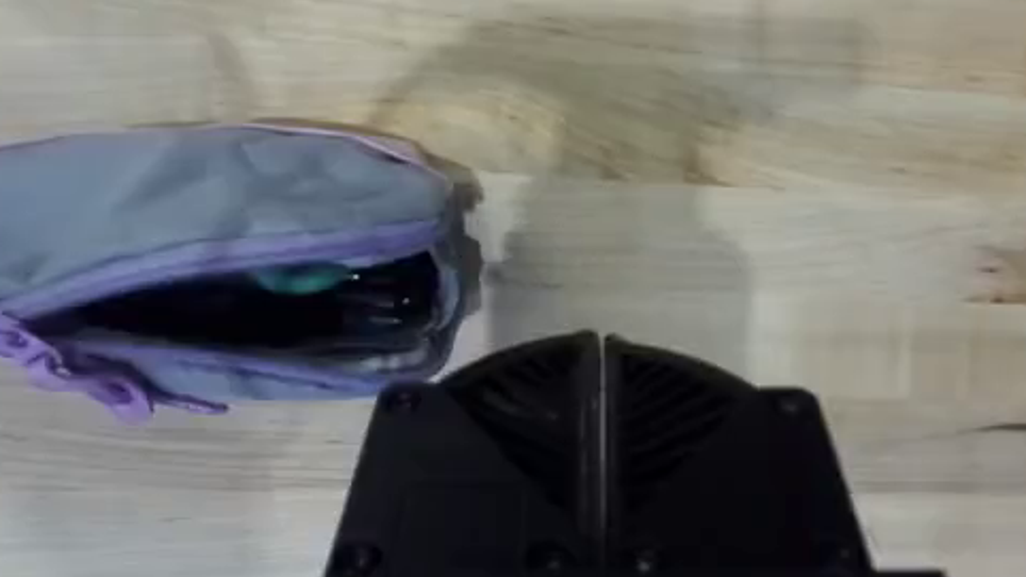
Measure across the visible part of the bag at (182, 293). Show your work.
Physical size: about 9.3 cm
Opposite edges: (167, 128), (193, 410)
Size in the image = sqrt((193 - 167)^2 + (410 - 128)^2) = 283 px
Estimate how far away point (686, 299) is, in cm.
33.4
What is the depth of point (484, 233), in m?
0.319
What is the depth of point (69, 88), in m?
0.290
